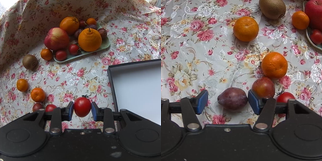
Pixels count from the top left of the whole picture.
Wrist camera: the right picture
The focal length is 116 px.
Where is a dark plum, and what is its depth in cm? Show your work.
Location: (232, 99)
Edges: (223, 107), (243, 90)
Span in the image = √((243 − 223)² + (107 − 90)²) = 26 px
Physical span ≈ 3.7 cm
Distance from the camera = focal length × physical span / span in the image = 116 × 3.7 / 26 = 16.5 cm
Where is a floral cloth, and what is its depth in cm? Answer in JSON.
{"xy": [168, 51], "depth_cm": 19.3}
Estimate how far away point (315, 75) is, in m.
0.19
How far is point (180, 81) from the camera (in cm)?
18.0
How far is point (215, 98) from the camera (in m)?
0.17
